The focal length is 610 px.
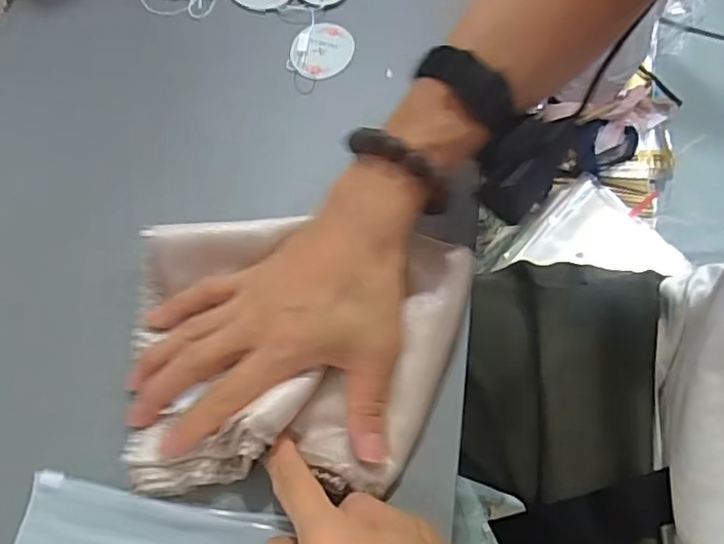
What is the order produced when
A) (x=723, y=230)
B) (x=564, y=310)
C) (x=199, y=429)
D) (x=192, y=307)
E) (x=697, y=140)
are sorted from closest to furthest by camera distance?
(x=199, y=429) → (x=192, y=307) → (x=564, y=310) → (x=723, y=230) → (x=697, y=140)

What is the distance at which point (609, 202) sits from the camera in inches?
45.48

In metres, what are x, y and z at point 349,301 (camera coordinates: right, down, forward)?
(-0.007, 0.016, 0.330)

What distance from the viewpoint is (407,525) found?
11.53 inches

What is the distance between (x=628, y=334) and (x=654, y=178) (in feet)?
2.84

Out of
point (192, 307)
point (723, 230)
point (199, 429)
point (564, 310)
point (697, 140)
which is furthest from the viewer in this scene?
point (697, 140)

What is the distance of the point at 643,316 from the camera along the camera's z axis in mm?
462

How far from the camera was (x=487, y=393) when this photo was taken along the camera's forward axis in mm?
443

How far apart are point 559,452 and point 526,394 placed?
1.84 inches

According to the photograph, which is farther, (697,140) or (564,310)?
(697,140)

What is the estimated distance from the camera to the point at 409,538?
280 mm

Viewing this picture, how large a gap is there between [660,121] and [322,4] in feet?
3.23

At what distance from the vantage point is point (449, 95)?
1.085 feet

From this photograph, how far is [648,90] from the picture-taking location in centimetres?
127.0

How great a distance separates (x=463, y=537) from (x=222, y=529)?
724 mm

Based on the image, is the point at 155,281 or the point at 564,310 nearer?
the point at 155,281

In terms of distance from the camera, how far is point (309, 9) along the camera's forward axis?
0.50 meters

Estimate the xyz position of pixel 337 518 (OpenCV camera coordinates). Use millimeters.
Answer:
(-11, 114, 279)

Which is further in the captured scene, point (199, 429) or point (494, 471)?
point (494, 471)

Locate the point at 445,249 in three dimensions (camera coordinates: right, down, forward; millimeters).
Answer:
(51, -14, 371)

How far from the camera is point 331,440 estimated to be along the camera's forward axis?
0.34m

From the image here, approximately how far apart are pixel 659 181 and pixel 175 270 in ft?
3.62

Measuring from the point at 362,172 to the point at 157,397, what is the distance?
6.80 inches
